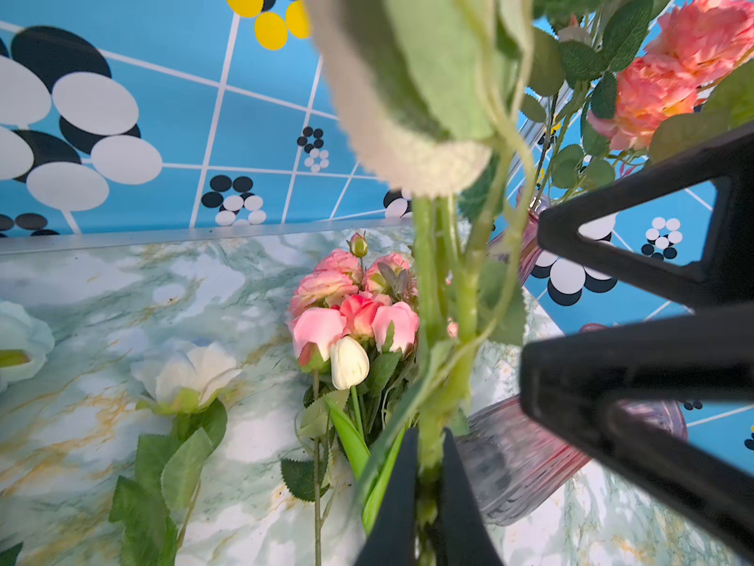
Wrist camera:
Horizontal move in the image needed to bring the vase @ (521, 462) to the cream tulip bud @ (348, 354): left.
the on-screen vertical direction for getting the cream tulip bud @ (348, 354) to the vase @ (521, 462) is down
